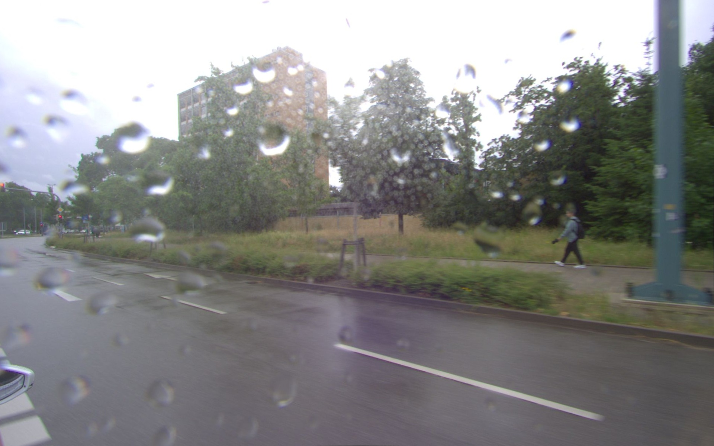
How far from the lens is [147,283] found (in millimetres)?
10872

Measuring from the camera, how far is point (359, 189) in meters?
9.82

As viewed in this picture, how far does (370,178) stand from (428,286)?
11.3 feet

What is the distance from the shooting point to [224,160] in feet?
103

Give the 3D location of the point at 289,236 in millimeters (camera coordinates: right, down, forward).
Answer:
(-4440, 420, 23762)

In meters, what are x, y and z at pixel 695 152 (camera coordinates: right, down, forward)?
(11.21, -2.47, 12.09)

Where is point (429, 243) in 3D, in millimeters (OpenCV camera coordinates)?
(3470, 648, 17605)

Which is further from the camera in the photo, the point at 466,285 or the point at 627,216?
the point at 627,216

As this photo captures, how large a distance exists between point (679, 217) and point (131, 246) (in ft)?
78.5

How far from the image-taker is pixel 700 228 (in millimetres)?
11111

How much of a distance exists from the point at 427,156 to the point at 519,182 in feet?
20.1

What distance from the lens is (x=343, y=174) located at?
10.1m

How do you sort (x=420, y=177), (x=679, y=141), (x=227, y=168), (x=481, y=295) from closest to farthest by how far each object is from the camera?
(x=679, y=141)
(x=481, y=295)
(x=420, y=177)
(x=227, y=168)

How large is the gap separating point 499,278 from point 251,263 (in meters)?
7.85

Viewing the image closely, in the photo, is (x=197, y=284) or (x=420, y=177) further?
(x=420, y=177)

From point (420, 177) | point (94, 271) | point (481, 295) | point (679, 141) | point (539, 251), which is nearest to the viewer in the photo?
point (679, 141)

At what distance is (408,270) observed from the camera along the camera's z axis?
8.33m

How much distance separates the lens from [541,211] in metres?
23.2

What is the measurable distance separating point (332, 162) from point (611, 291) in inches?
271

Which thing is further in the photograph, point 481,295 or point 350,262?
point 350,262

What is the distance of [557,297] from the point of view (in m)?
6.34

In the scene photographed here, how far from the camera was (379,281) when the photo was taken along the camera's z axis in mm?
8761

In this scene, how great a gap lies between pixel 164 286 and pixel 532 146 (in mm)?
20447
